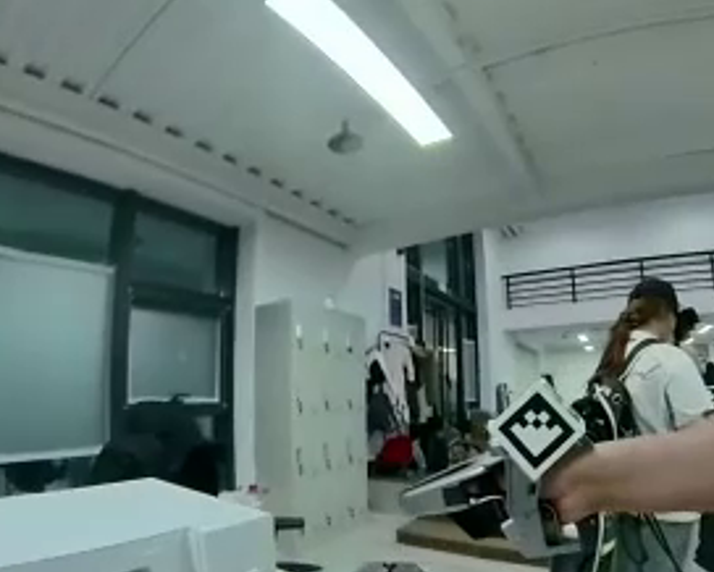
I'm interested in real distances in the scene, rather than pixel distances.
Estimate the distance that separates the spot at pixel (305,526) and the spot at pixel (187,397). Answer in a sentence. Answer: Taking depth into account, the spot at pixel (305,526) and the spot at pixel (187,397) are 1.35 m apart.
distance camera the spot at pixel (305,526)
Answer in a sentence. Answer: In this image, the depth of the spot at pixel (305,526) is roughly 2.55 m.
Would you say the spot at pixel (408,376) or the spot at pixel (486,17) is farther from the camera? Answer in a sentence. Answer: Checking the spot at pixel (408,376) against the spot at pixel (486,17), the farther from the camera turns out to be the spot at pixel (408,376).
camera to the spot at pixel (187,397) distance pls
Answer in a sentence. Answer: The camera depth at the spot at pixel (187,397) is 2.89 m.
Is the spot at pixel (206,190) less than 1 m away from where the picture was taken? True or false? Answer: false
